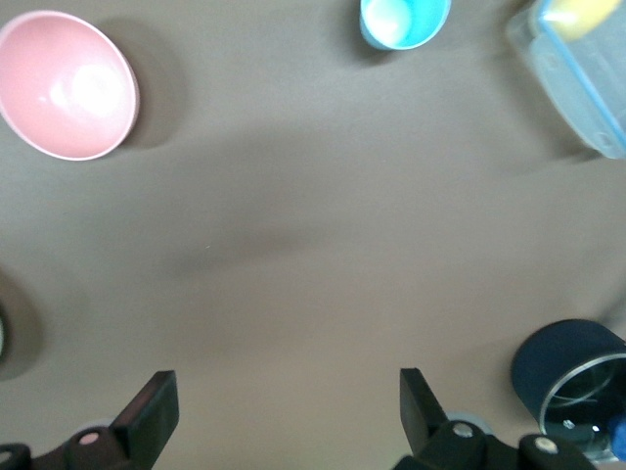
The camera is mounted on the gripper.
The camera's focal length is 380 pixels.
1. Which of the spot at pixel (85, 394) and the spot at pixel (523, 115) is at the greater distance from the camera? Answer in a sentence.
My answer is the spot at pixel (85, 394).
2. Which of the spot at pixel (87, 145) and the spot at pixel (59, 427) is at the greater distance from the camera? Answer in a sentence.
My answer is the spot at pixel (59, 427).
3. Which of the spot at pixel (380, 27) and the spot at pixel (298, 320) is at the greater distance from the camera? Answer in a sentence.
My answer is the spot at pixel (298, 320).
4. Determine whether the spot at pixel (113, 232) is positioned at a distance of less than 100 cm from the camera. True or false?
True.
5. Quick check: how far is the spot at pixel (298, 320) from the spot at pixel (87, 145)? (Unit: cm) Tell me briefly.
About 33.1 cm, straight-line.
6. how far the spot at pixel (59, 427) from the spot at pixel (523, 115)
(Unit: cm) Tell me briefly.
Close to 77.8 cm.
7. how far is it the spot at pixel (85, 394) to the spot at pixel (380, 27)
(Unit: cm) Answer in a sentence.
They're about 62.9 cm apart.
